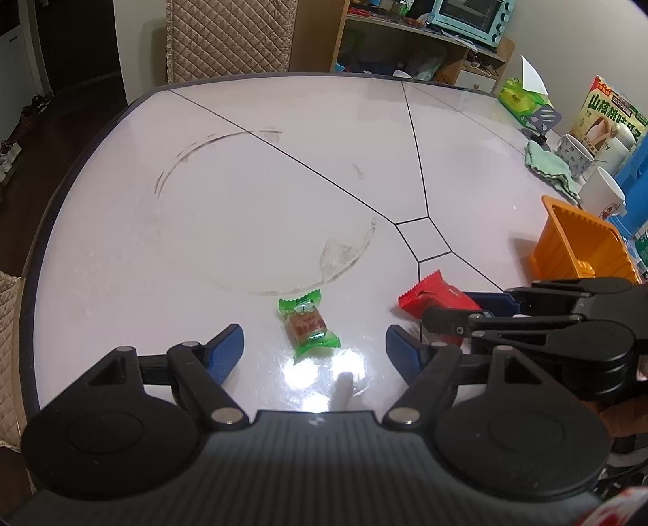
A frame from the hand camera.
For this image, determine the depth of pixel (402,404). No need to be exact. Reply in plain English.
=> About 6 cm.
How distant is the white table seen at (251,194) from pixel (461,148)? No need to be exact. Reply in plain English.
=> roughly 33 cm
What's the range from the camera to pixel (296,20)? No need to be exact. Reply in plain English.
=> Roughly 99 cm.
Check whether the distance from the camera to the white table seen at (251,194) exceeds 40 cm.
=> no
